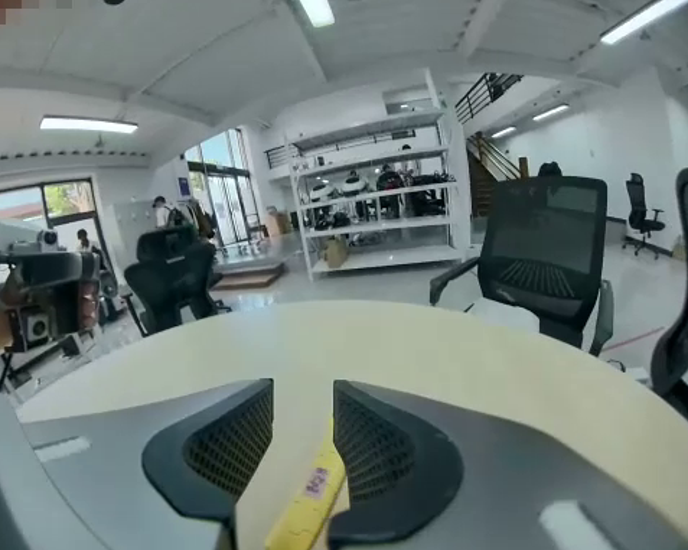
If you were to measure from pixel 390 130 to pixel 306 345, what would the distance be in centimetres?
312.4

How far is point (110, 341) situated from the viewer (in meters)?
1.780

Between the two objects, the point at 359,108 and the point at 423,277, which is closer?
the point at 423,277

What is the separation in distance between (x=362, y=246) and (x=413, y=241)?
799 millimetres

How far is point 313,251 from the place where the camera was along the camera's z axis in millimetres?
3343

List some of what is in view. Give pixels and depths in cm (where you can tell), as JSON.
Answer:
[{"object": "utility knife", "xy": [305, 503]}, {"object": "table", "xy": [443, 344], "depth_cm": 31.8}]

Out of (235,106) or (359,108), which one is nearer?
(235,106)

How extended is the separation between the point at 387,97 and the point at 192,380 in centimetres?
807.9

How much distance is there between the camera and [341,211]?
3.067 m

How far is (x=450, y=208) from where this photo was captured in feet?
9.158

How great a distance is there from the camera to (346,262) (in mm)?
2926

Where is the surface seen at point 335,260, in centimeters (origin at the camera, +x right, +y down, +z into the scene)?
(-10.7, -18.5, 278.6)

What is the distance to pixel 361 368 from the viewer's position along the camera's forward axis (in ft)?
0.986

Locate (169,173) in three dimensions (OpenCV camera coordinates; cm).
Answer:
(-381.3, -232.3, 363.6)

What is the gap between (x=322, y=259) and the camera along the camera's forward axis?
319.9cm

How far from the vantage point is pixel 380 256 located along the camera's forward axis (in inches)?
117.62

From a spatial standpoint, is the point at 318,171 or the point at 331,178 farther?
the point at 331,178

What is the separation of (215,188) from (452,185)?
5.414 metres
